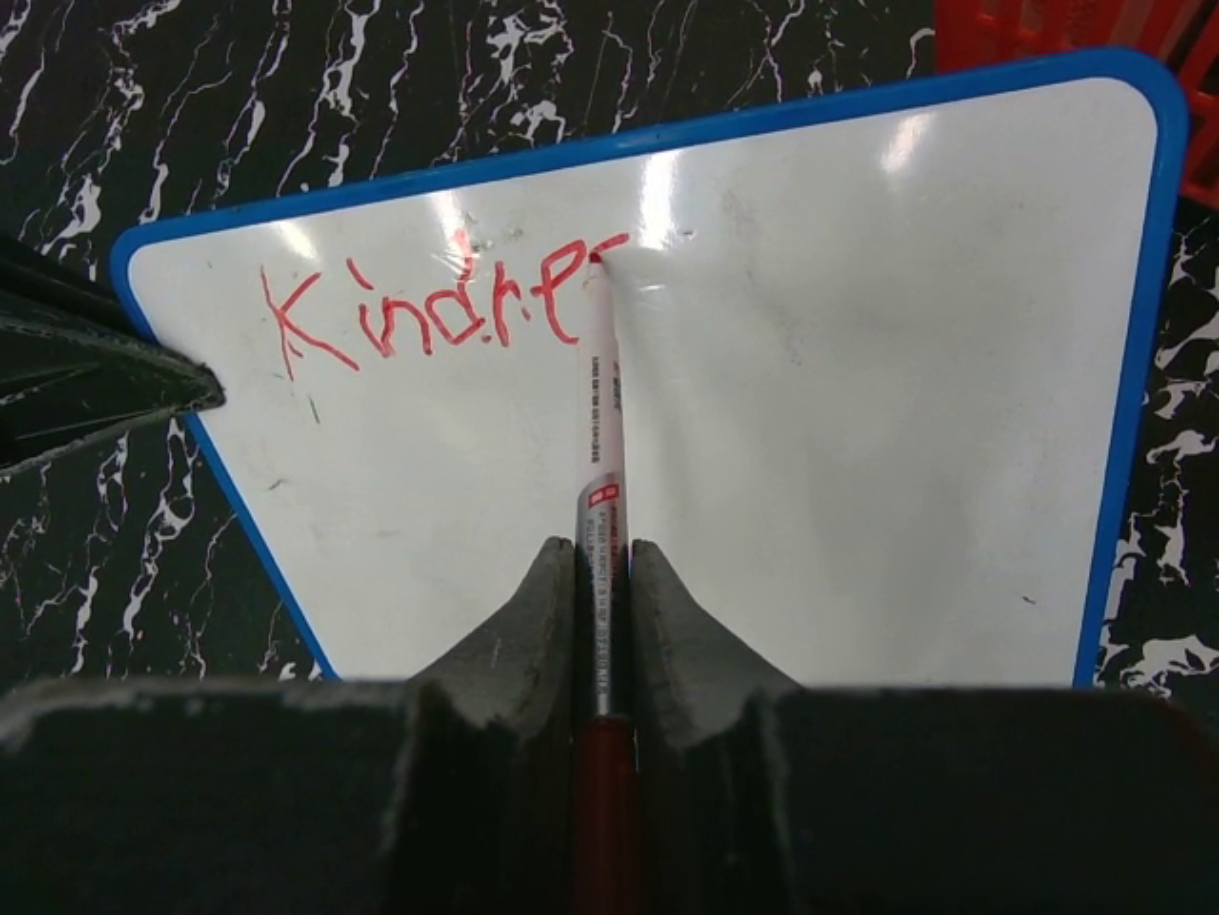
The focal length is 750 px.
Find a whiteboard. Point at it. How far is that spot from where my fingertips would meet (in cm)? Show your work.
Where the fingertips would meet: pixel (608, 563), depth ≈ 14.9 cm
Whiteboard: pixel (886, 290), depth ≈ 19.4 cm
Ahead = object depth - fingertip depth = 19.4 - 14.9 = 4.5 cm
Right of the fingertips ≈ 7.2 cm
Down from the fingertips ≈ -6.5 cm
Straight-line distance = √(ahead² + right² + down²) = √(4.5² + 7.2² + (-6.5)²) = 10.7 cm
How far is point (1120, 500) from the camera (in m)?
0.21
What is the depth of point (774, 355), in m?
0.21
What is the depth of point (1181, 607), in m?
0.27
